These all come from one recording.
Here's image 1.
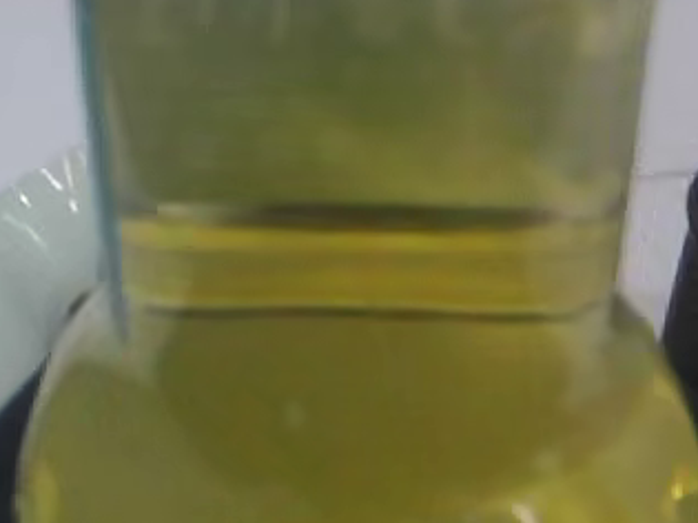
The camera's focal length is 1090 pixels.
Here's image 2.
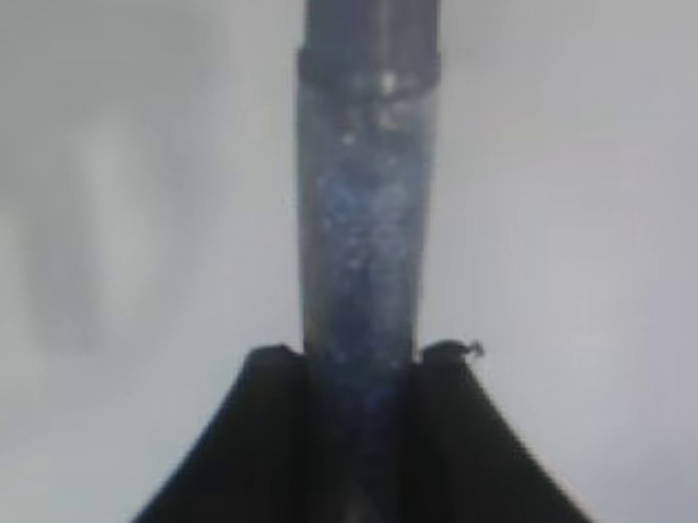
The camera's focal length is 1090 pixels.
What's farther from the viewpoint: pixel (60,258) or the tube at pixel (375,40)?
Pixel (60,258).

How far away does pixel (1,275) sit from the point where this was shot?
235 mm.

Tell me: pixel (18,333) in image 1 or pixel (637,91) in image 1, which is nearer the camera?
Pixel (18,333) in image 1.

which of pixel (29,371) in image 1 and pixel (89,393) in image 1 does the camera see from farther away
Pixel (29,371) in image 1.

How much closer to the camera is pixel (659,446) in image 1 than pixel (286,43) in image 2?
132 mm.

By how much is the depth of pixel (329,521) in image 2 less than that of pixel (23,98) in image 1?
426 mm.

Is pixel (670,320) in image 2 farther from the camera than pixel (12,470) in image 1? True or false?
True.

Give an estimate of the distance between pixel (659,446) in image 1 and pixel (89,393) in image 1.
54 mm.

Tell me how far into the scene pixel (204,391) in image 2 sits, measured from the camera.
247 mm.

